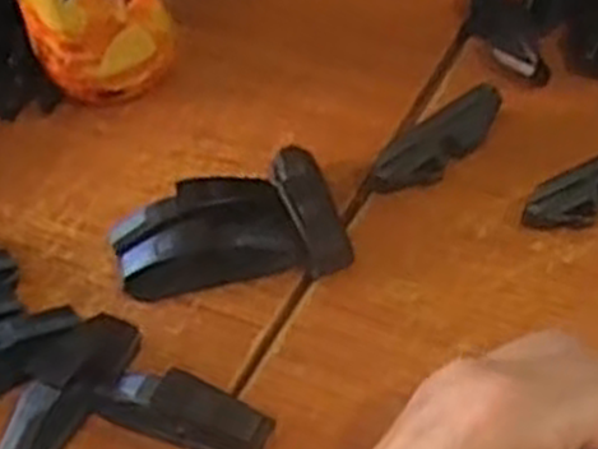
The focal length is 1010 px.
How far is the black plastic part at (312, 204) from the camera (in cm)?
43.6
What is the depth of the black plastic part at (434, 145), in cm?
46.0
